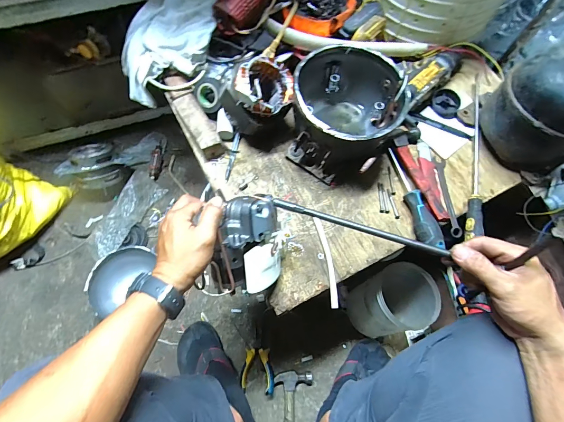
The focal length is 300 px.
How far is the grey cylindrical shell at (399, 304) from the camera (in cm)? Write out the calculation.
Edge pixels: (346, 300), (441, 300)
Real span: about 21.5 cm
Span in the image = 441 - 346 = 95 px
Depth = focal length * real span / span in the image = 300 * 21.5 / 95 = 67.9 cm
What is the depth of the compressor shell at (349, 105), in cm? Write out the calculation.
Edge pixels: (328, 46), (328, 181)
Real span: about 23.4 cm
Span in the image = 181 - 46 = 135 px
Depth = focal length * real span / span in the image = 300 * 23.4 / 135 = 52.0 cm
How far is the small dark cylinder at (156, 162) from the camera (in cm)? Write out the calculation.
Edge pixels: (159, 145), (153, 180)
Real span: about 10.4 cm
Span in the image = sqrt((159 - 153)^2 + (180 - 145)^2) = 36 px
Depth = focal length * real span / span in the image = 300 * 10.4 / 36 = 86.7 cm
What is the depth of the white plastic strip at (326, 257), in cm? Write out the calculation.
Edge pixels: (317, 218), (336, 309)
Real span: about 15.0 cm
Span in the image = sqrt((336 - 317)^2 + (309 - 218)^2) = 93 px
Depth = focal length * real span / span in the image = 300 * 15.0 / 93 = 48.4 cm
